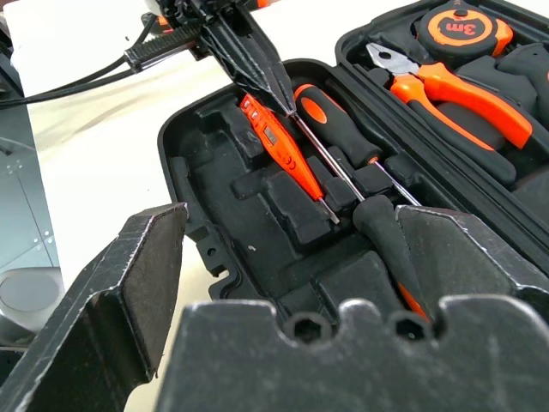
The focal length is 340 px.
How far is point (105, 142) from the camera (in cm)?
28.7
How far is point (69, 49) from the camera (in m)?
0.375
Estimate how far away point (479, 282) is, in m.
0.066
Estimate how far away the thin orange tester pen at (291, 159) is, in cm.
21.8
